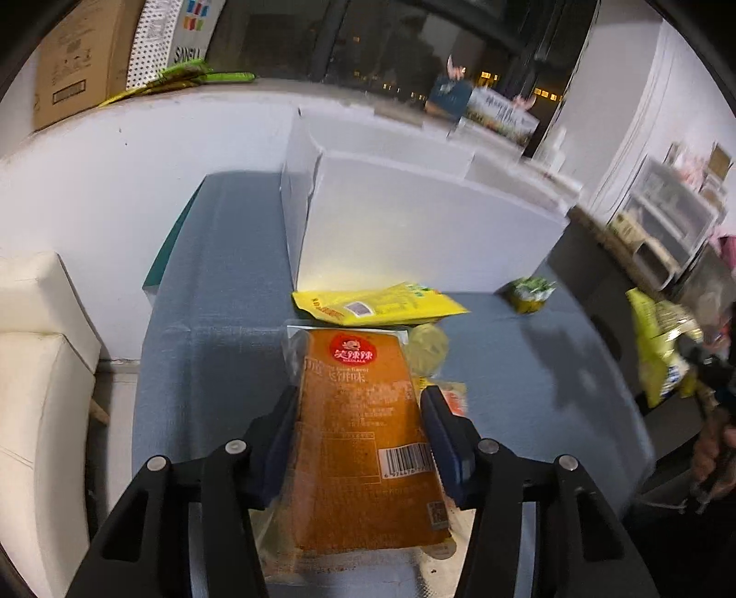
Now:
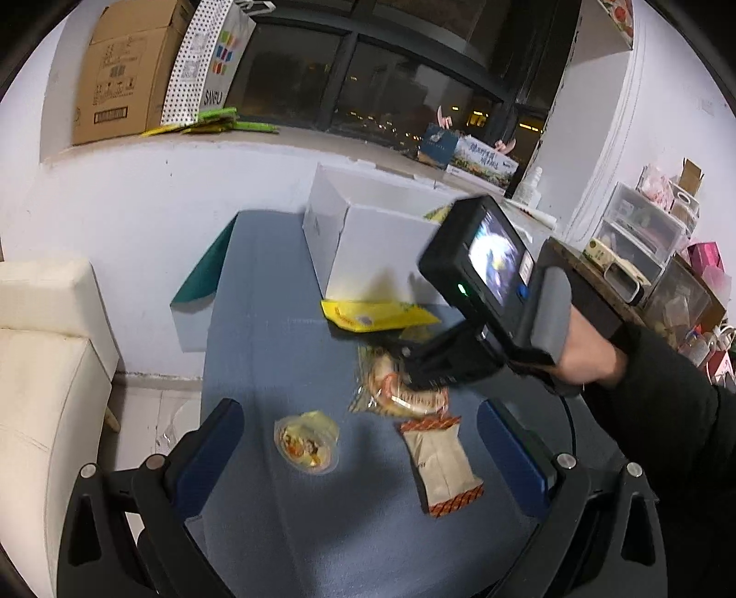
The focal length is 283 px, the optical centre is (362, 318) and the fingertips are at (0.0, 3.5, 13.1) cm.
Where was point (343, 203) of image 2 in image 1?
[314, 151]
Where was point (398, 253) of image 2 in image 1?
[398, 219]
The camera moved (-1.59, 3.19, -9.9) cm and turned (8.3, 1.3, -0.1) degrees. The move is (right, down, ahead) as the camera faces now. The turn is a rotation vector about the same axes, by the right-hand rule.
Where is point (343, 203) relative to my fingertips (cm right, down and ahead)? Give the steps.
In image 1: (314, 151)
Lens distortion: too large to triangulate
Estimated depth ~ 26.5 cm
Right of the camera ~ -1.9 cm
Down from the camera ~ -11.5 cm
From the fingertips = (right, down, depth) - fingertips = (-1.9, -11.5, 26.5) - (0.0, 3.5, 13.1) = (-1.9, -15.0, 13.4) cm
Between the fingers? no
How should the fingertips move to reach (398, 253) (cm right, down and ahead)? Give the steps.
In image 1: (398, 219)
Lens distortion: too large to triangulate
Estimated depth ~ 31.1 cm
Right of the camera ~ 4.0 cm
Down from the camera ~ -7.4 cm
From the fingertips = (right, down, depth) - fingertips = (4.0, -7.4, 31.1) - (0.0, 3.5, 13.1) = (4.0, -10.9, 18.0) cm
Between the fingers? no
